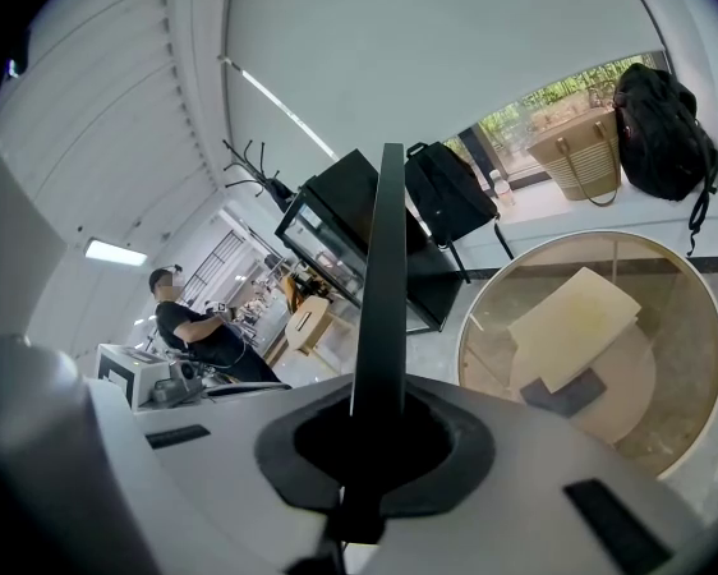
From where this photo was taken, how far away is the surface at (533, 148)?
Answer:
The camera is 44.9 cm from the surface at (533, 148).
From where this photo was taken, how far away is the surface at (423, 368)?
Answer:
The camera is 111.7 cm from the surface at (423, 368).
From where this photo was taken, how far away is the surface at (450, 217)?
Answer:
The camera is 88.9 cm from the surface at (450, 217).
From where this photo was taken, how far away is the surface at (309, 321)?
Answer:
The camera is 181.6 cm from the surface at (309, 321).
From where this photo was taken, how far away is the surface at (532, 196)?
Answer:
The camera is 66.1 cm from the surface at (532, 196).
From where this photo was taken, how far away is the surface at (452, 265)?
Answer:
The camera is 124.8 cm from the surface at (452, 265).
